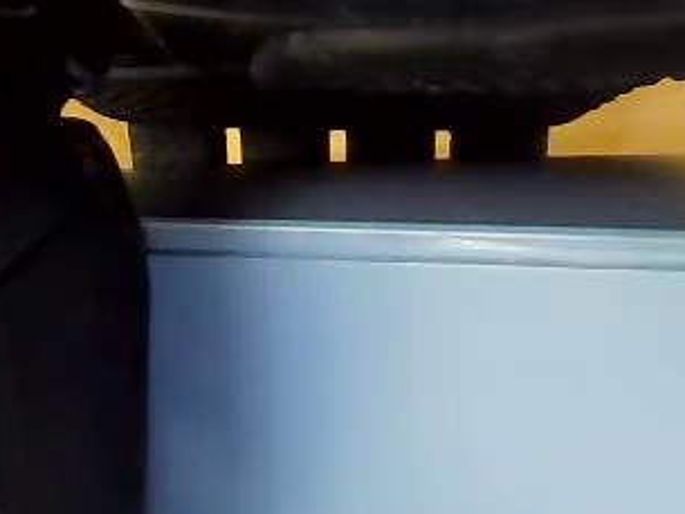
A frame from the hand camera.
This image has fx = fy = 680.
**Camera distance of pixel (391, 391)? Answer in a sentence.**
The depth is 78 mm.

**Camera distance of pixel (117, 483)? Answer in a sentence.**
The depth is 61 mm.

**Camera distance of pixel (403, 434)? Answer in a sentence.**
The depth is 79 mm.

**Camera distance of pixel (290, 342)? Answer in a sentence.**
The depth is 71 mm.

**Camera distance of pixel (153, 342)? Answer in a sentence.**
The depth is 66 mm.

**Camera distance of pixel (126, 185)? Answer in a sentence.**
The depth is 70 mm.

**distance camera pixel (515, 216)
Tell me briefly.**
Estimated at 80 mm.

